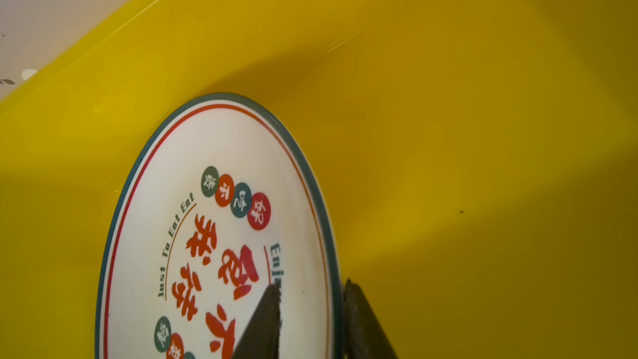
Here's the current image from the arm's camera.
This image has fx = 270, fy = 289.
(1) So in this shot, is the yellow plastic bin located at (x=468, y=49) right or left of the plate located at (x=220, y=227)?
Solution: right
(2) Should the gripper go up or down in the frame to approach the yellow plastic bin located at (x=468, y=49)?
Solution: up
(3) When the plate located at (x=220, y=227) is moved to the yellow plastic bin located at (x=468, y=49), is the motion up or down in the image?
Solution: up
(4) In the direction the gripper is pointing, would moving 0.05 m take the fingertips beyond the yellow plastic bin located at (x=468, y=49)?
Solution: no
